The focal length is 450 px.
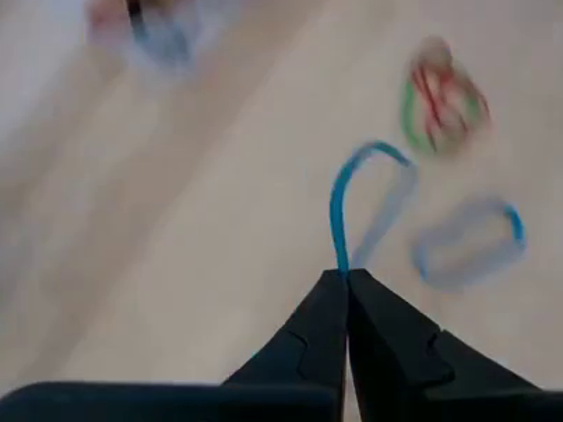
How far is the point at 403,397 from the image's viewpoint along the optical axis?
0.062 meters

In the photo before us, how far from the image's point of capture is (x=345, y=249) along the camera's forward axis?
0.297 meters

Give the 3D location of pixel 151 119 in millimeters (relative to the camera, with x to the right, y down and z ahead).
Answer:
(-94, -67, 330)

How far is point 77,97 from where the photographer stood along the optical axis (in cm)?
34.1

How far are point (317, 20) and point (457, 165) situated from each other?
0.142 metres

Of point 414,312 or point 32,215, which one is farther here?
point 32,215

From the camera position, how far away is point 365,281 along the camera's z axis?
98 millimetres

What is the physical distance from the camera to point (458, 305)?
28.6 centimetres

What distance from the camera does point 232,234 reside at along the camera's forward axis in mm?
311

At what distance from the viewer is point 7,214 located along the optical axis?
0.336 m

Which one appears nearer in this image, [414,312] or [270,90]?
[414,312]

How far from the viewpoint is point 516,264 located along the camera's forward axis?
0.933 ft

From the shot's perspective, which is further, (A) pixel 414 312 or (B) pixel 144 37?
(B) pixel 144 37

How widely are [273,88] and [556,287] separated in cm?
22.7

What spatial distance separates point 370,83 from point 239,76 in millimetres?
93

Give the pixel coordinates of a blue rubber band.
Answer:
(358, 200)

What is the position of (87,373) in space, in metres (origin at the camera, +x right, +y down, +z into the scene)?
(-0.134, 0.112, 0.313)

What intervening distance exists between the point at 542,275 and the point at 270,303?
17.5 centimetres
